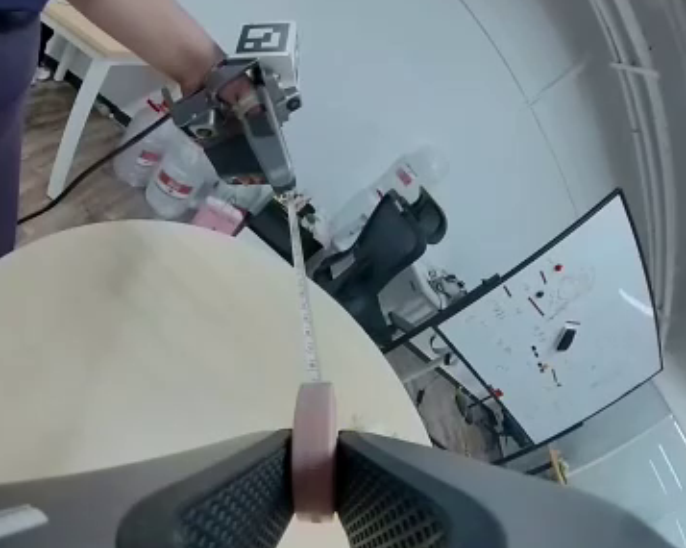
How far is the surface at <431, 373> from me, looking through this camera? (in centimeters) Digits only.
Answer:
316.0
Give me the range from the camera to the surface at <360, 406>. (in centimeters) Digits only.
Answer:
59.3
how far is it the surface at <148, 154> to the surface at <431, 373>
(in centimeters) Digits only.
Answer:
331.0
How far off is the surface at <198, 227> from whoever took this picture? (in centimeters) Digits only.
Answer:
54.9
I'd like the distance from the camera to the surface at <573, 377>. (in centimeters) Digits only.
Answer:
118.0
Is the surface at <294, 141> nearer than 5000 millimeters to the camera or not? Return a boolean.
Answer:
true
